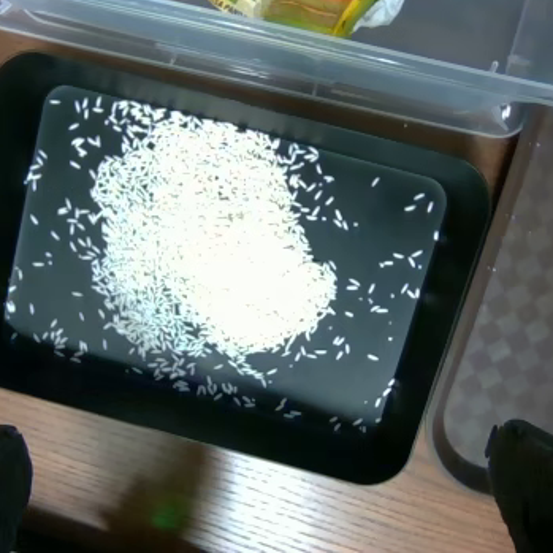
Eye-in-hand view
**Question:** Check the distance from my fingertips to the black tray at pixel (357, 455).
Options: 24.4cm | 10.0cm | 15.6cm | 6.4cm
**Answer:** 24.4cm

